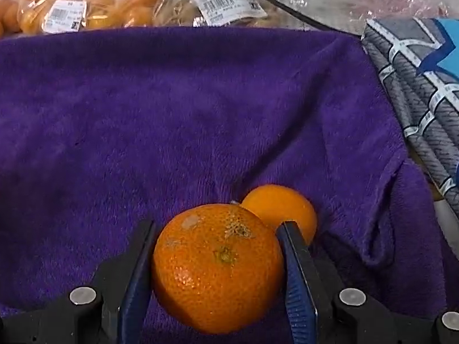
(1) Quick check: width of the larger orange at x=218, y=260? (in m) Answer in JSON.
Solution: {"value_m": 0.037}
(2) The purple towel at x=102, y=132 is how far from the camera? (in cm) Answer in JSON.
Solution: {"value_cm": 20.8}
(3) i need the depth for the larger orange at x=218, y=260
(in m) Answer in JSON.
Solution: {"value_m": 0.089}
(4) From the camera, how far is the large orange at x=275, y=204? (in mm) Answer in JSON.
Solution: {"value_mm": 134}
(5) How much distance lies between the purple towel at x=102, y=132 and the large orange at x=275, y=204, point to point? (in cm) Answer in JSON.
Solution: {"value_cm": 12.3}
